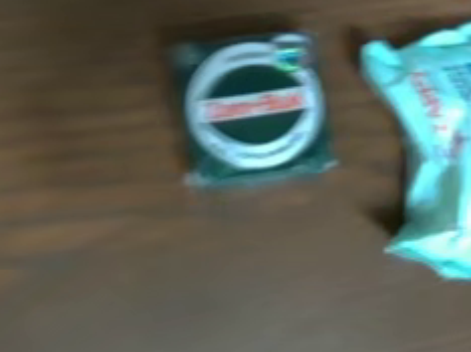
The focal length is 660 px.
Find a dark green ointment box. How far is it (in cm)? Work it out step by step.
Position in the image: (250, 95)
Edges: (242, 40), (261, 179)
Apparent span = √((261 − 242)² + (179 − 40)²) = 140 px
Actual span ≈ 6.3 cm
Depth = focal length × actual span ÷ apparent span = 660 × 6.3 ÷ 140 = 29.7 cm
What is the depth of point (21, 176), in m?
0.297
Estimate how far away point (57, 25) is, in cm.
30.3
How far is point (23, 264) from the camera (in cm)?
29.5
